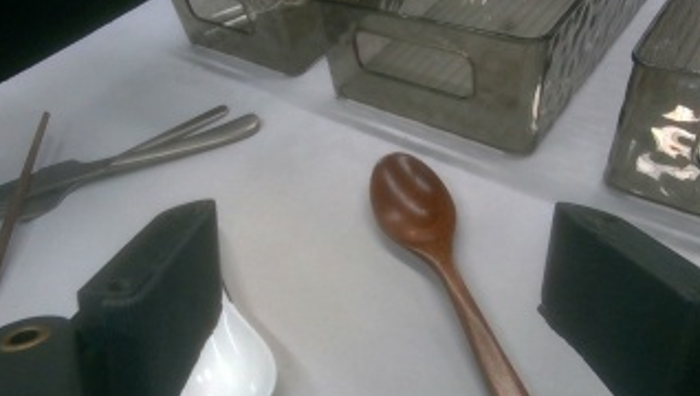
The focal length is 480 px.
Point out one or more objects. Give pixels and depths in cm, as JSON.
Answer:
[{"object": "white ceramic spoon", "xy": [230, 372], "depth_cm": 21.6}, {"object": "brown wooden spoon", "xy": [417, 207], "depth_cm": 24.5}]

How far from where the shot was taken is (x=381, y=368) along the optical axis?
0.21 metres

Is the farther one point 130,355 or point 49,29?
point 49,29

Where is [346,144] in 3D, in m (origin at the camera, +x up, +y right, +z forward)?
(0.036, -0.002, 0.316)

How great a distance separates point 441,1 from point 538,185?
0.740 ft

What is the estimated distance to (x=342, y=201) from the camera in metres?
0.28

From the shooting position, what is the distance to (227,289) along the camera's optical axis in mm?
253

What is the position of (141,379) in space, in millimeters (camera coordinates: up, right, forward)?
(-25, -29, 65)

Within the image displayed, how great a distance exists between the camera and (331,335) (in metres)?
0.23

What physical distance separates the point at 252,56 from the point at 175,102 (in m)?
0.07

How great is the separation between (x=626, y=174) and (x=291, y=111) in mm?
218

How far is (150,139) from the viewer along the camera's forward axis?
35.3 cm

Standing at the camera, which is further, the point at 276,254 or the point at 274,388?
the point at 276,254

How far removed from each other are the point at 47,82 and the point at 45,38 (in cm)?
28.9

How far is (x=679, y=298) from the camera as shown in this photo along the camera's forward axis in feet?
0.22

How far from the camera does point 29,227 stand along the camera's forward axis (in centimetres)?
31.4

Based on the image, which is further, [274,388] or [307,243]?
[307,243]

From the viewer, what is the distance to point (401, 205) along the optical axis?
24.7 cm
